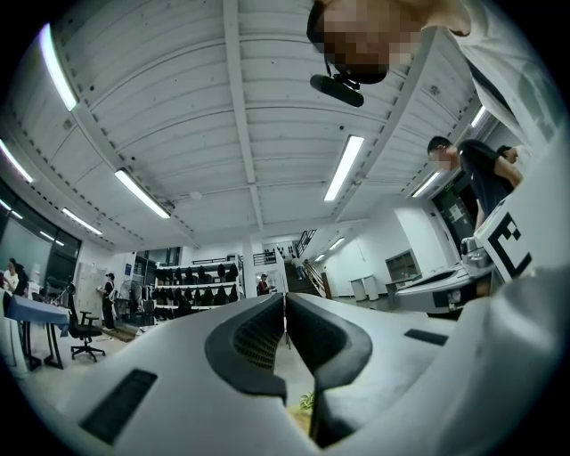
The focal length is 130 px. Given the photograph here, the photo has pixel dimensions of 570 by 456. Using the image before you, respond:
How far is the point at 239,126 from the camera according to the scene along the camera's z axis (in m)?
1.20

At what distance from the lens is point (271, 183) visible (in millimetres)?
2261

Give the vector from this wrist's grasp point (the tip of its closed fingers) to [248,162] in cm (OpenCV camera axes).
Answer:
(-46.9, -92.1, 155.1)

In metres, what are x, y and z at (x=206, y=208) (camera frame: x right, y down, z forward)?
(-1.621, -0.394, 2.585)

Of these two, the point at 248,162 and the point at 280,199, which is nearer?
the point at 248,162

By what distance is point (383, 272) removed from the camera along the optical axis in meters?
3.37

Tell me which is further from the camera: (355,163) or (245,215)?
(245,215)

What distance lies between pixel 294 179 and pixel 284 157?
1.688 feet

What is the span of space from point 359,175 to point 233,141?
2304mm

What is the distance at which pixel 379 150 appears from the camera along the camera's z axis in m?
1.75

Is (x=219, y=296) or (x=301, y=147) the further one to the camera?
(x=219, y=296)

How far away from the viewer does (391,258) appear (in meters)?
3.01

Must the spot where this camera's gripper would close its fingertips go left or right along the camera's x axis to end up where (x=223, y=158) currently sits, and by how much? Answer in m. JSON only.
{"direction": "left", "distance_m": 0.865}

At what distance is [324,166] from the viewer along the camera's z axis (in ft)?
7.08

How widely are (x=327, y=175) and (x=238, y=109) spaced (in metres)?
1.84

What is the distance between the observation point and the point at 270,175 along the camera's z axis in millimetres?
2166

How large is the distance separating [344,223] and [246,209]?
2802mm

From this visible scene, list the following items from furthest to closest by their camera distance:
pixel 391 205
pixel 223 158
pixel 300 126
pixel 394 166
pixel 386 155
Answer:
pixel 391 205 > pixel 394 166 > pixel 386 155 > pixel 223 158 > pixel 300 126

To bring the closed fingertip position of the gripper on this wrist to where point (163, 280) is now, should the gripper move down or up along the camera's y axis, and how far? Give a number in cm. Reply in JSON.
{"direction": "down", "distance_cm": 110.6}

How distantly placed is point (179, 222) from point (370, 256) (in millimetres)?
5492

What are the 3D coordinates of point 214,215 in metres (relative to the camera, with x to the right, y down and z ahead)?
(-1.576, -0.265, 2.859)

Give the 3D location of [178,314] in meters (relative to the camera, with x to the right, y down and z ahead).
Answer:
(-1.754, 1.461, 1.673)

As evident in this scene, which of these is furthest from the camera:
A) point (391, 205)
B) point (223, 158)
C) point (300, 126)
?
point (391, 205)

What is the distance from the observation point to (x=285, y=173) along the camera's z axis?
2.17 meters

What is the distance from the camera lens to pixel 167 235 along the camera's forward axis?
122.30 inches

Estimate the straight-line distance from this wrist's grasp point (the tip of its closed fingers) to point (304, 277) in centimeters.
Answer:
614.6

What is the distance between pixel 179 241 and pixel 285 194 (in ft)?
10.46
